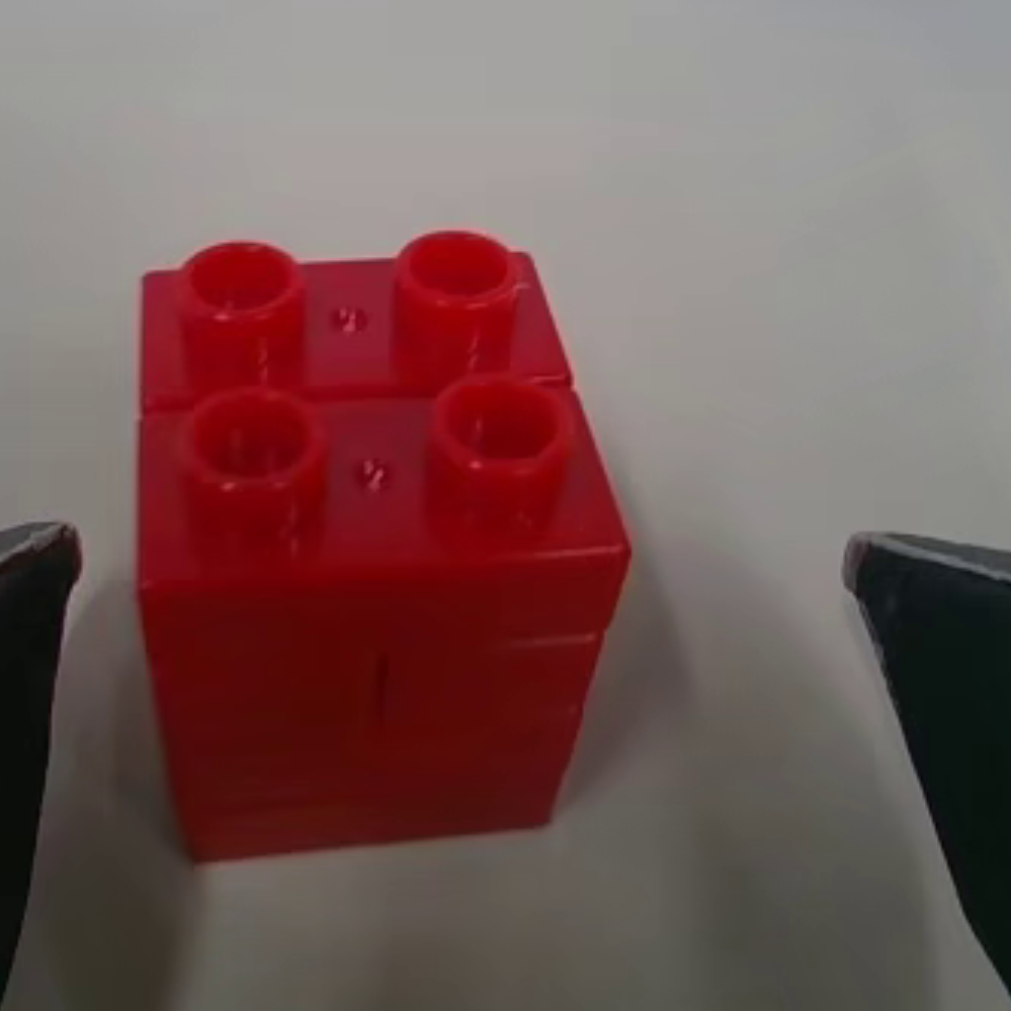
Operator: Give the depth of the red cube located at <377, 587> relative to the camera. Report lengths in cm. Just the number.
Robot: 8.1
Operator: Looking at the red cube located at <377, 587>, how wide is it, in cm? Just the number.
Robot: 3.3
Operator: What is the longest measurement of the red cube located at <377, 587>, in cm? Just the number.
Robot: 4.8
